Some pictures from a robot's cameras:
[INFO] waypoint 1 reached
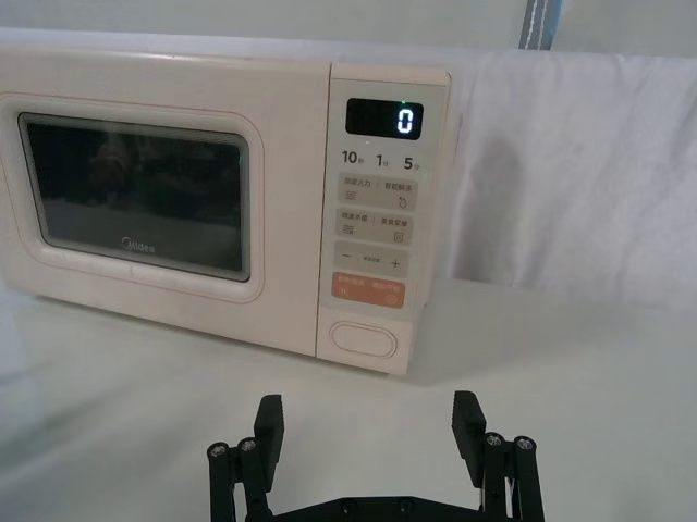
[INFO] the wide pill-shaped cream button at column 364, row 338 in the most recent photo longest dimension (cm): 6
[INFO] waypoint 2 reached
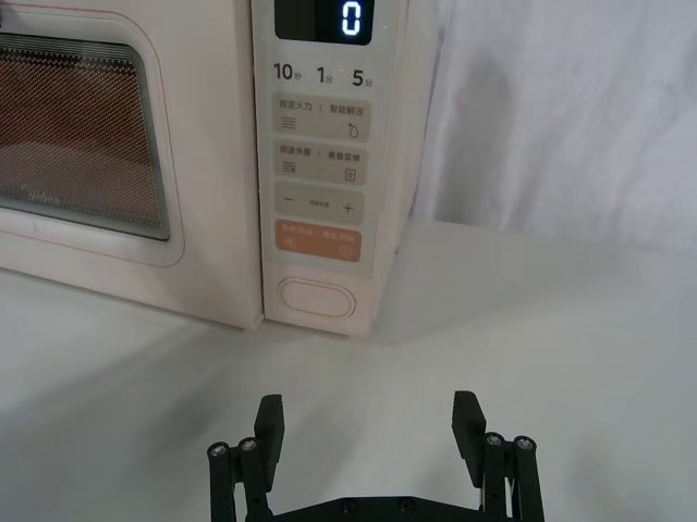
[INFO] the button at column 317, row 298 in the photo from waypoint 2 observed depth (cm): 31
